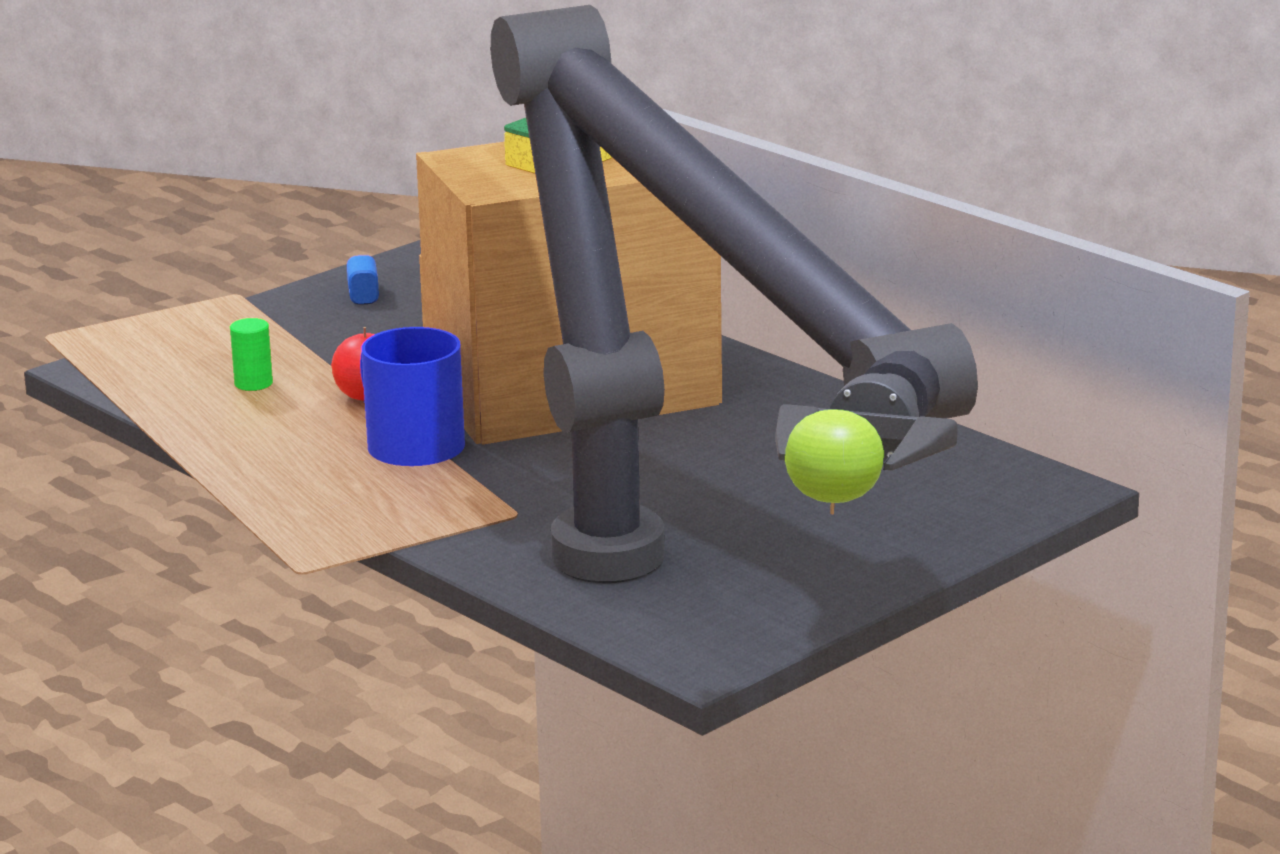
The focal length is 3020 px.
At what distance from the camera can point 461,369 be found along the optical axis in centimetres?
281.5

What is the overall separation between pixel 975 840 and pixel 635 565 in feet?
2.56

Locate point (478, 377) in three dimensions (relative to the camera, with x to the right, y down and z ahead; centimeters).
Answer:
(-14.9, -4.6, 278.2)

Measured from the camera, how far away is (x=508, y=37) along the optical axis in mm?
2469

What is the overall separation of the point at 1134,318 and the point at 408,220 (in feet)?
11.05

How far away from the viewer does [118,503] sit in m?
4.84

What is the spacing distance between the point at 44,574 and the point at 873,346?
8.452 ft

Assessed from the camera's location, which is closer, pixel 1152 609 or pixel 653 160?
pixel 653 160

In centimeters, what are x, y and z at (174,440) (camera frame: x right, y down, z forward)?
(-43.6, 1.3, 282.3)

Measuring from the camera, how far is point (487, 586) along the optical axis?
8.346ft

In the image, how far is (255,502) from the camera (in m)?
2.70

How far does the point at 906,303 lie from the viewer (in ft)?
9.84

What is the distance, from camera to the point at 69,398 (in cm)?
293.8

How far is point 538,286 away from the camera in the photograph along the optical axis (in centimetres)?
276.5

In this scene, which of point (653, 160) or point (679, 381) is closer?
point (653, 160)

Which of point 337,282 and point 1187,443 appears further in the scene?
point 337,282

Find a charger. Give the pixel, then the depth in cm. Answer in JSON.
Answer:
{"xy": [362, 280], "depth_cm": 311.9}

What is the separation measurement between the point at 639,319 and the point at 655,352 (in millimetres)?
319

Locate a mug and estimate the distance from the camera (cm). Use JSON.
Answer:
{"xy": [413, 396], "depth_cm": 273.3}
